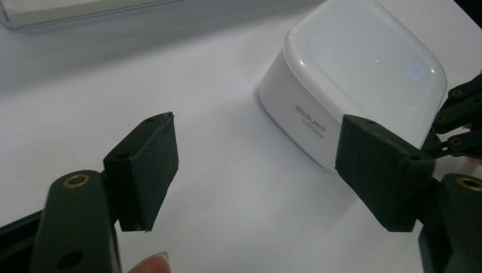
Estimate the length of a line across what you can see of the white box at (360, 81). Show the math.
Real size ≈ 12.7 cm
Endpoints: (298, 144), (409, 33)
Size in pixels = √((409 - 298)² + (144 - 33)²) = 157 px
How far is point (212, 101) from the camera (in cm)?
19.3
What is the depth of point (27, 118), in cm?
14.7
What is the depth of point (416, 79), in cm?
18.3
